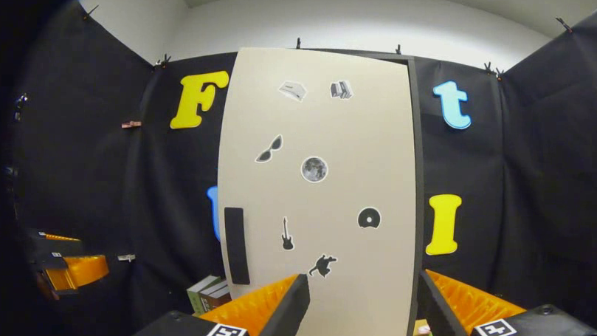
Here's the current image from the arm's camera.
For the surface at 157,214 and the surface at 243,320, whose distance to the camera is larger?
The surface at 157,214
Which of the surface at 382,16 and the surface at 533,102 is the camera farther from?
The surface at 382,16
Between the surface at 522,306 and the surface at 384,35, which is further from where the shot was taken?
The surface at 384,35
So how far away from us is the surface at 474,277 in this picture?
82.2 centimetres
